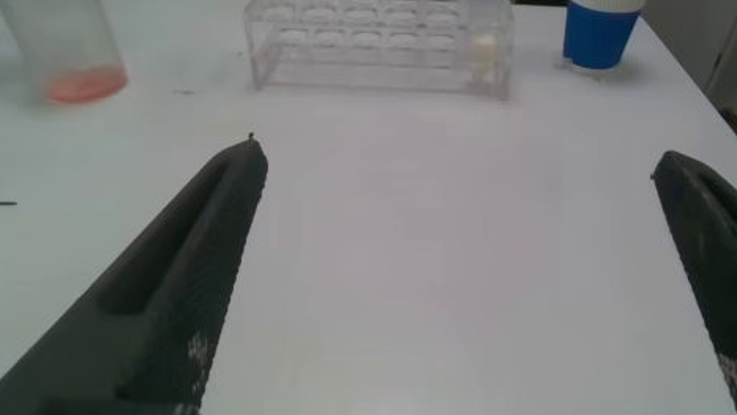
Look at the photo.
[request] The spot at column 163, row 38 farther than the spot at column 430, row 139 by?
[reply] The spot at column 163, row 38 is 15.6 centimeters farther back.
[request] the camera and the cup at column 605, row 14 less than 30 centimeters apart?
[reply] nope
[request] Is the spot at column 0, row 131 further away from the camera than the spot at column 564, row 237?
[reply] yep
